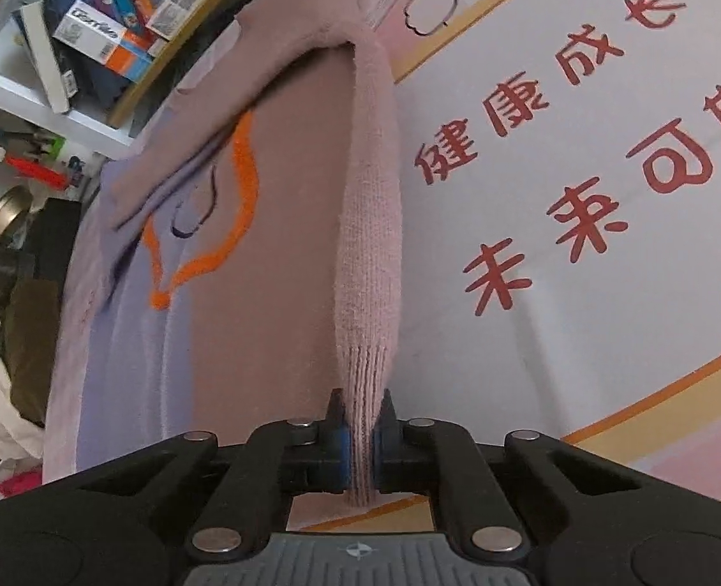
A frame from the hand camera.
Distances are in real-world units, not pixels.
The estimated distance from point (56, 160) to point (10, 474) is 2265 mm.
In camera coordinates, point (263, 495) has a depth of 68 mm.
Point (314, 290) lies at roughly 195 mm from the camera.
